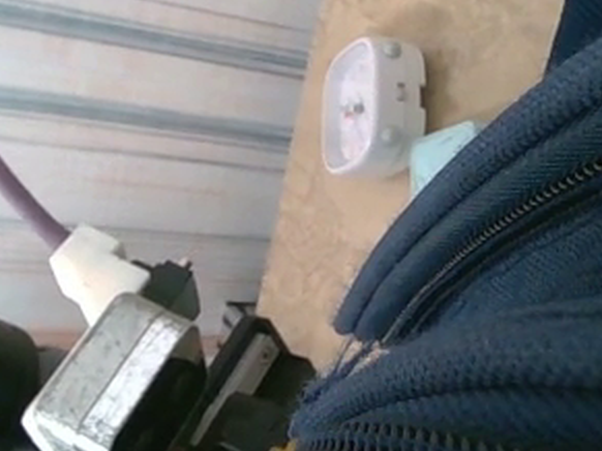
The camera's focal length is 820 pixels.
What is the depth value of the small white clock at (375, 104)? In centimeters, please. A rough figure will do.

~53 cm.

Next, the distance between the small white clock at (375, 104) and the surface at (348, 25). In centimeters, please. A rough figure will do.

~16 cm.

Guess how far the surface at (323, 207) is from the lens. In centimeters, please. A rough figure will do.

~68 cm.

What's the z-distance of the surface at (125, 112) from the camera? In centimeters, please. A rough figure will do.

~73 cm.

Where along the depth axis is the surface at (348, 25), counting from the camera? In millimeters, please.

~659 mm.

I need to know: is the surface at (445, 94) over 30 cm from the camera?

Yes.

